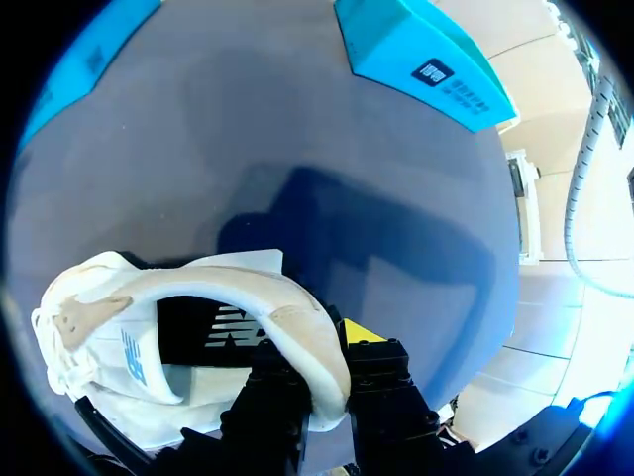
Can you measure the shoe at (x=198, y=283) to point (x=433, y=379)?
Options: 40.1cm | 170.2cm | 82.6cm
40.1cm

What's the distance from my viewpoint to point (x=186, y=242)?
Options: 120.5cm | 30.4cm | 60.5cm | 15.3cm
15.3cm

Which is more close to camera, point (x=227, y=159) or the shoe at (x=198, y=283)?
Options: the shoe at (x=198, y=283) | point (x=227, y=159)
the shoe at (x=198, y=283)

How far is point (x=428, y=89) from where the picture was taken?
Options: 25.2cm | 52.1cm
25.2cm

How big is the depth gap between point (x=433, y=379) and point (x=206, y=213)?
Options: 13.0cm | 6.5cm
13.0cm

From the camera, how far is point (x=315, y=364)?
Options: 4.0cm | 1.5cm | 6.5cm | 2.4cm
6.5cm

Could you tell me how far apart point (x=315, y=364) and point (x=227, y=159) really are?
Options: 18.4cm | 9.9cm
18.4cm

What's the depth to point (x=472, y=270)?
Options: 20.9cm | 33.3cm | 84.6cm | 53.0cm
33.3cm

